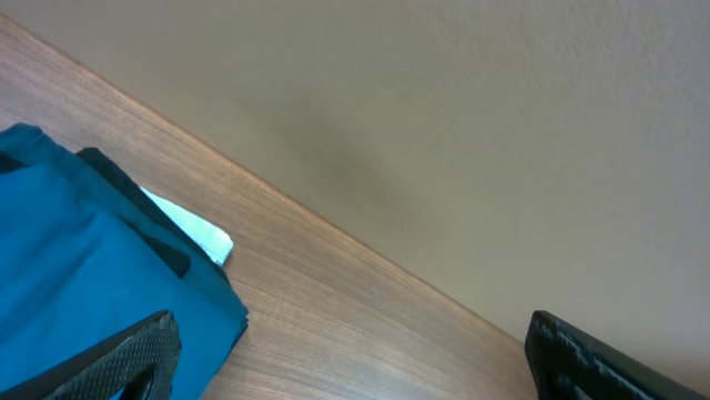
is the spot at pixel (128, 148) nearer to camera compared to the spot at pixel (682, 351) Answer: Yes
What's the depth of the spot at pixel (372, 281) in this frame? Tell me briefly. Answer: Depth: 59.0 centimeters.
Does the spot at pixel (214, 52) lie beyond 30 centimeters of the camera? Answer: Yes
